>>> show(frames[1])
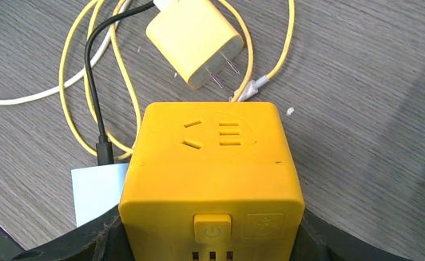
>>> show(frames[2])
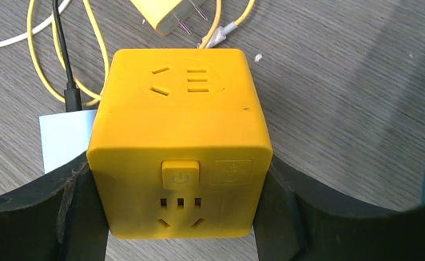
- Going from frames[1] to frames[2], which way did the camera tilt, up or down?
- down
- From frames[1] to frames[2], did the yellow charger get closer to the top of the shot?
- yes
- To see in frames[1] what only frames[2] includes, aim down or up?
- down
